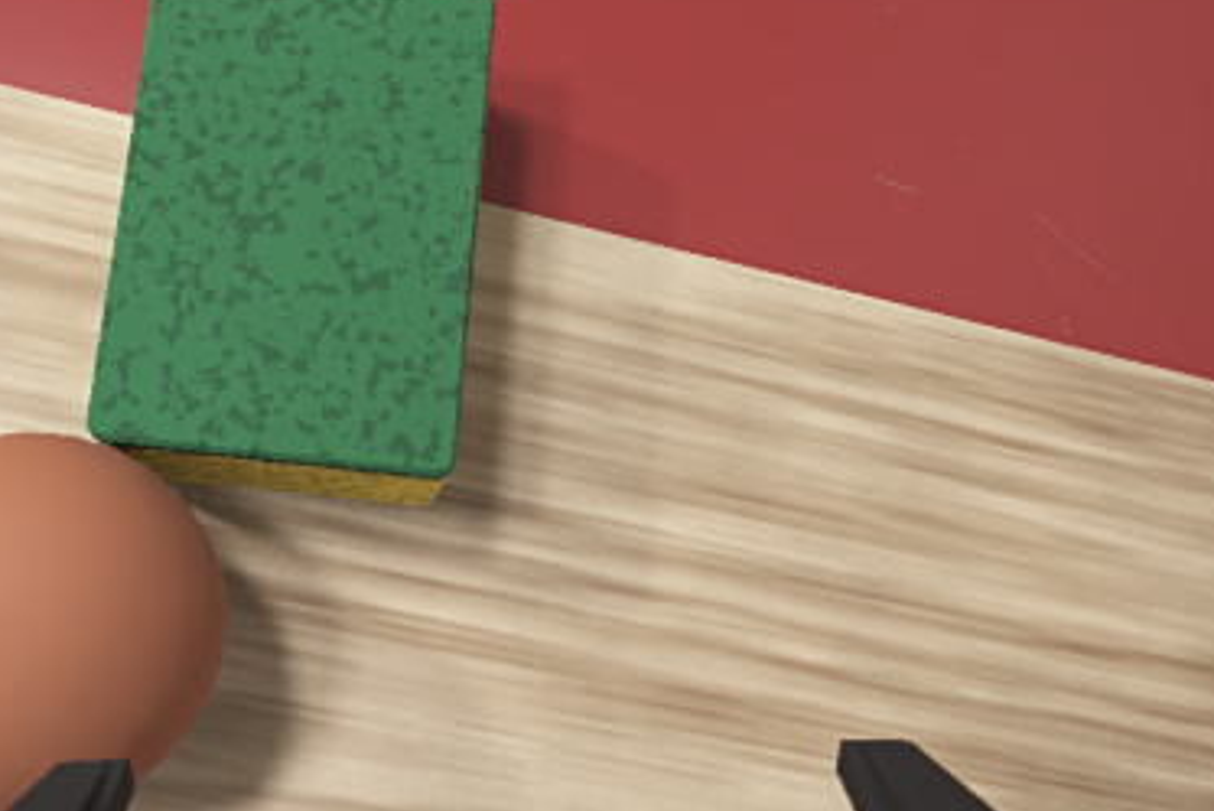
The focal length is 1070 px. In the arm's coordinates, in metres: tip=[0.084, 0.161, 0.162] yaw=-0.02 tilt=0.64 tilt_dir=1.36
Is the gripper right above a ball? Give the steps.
Ball: at (14, 620)
Where the gripper would land, going straight down: (403, 713)
Error right in the image ≈ -0.060 m
Error up in the image ≈ 0.018 m
Image right, in the arm's axes = (cos(yaw), sin(yaw)) = (cos(-0.02), sin(-0.02)) = (1.000, -0.020)
Image up, in the arm's axes = (-sin(yaw), cos(yaw)) = (0.020, 1.000)
Move = error right · image right + error up · image up = -0.060 · (1.000, -0.020) + 0.018 · (0.020, 1.000) = (-0.060, 0.019) m
New position = tip + move = (0.084, 0.161) + (-0.060, 0.019) = (0.024, 0.180) m
Distance to move = √((-0.060)² + 0.019²) = 0.063 m
Lined up (within 0.02 m)? 0.063 ≥ 0.02, so no
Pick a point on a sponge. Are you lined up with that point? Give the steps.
Sponge: at (297, 223)
Where the gripper would land, going straight down: (403, 713)
Error right in the image ≈ -0.021 m
Error up in the image ≈ 0.092 m
Image right, in the arm's axes = (cos(yaw), sin(yaw)) = (cos(-0.02), sin(-0.02)) = (1.000, -0.020)
Image up, in the arm's axes = (-sin(yaw), cos(yaw)) = (0.020, 1.000)
Move = error right · image right + error up · image up = -0.021 · (1.000, -0.020) + 0.092 · (0.020, 1.000) = (-0.019, 0.092) m
New position = tip + move = (0.084, 0.161) + (-0.019, 0.092) = (0.065, 0.253) m
Distance to move = √((-0.019)² + 0.092²) = 0.094 m
Lined up (within 0.02 m)? 0.094 ≥ 0.02, so no
